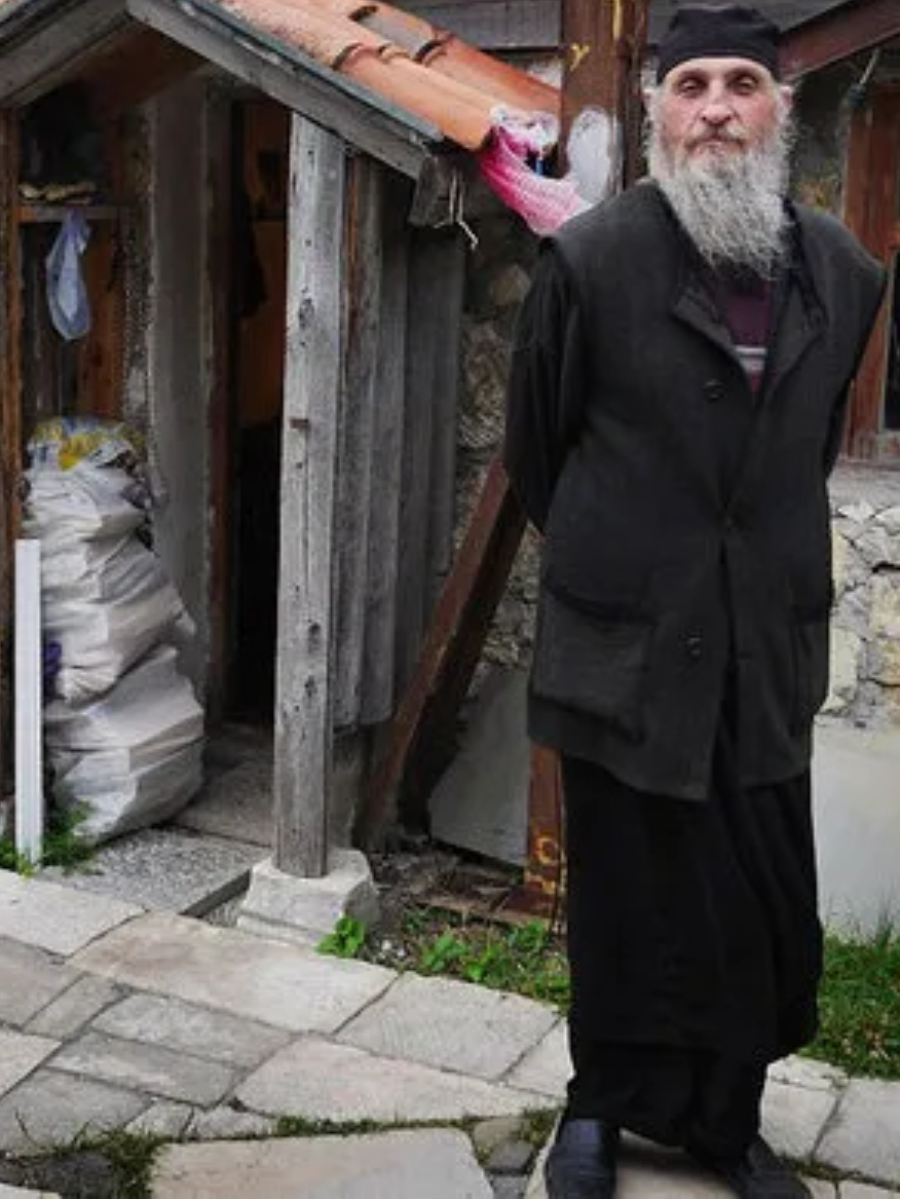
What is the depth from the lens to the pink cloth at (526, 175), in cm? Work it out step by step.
Edges: (500, 114), (556, 231)
Physical size across the view ≈ 34.1 cm
Apparent size = sqrt((556 - 500)^2 + (231 - 114)^2) = 130 px
Focal length ≈ 1690 px
Distance = focal length * physical size / apparent size = 1690 * 34.1 / 130 = 443.3 cm
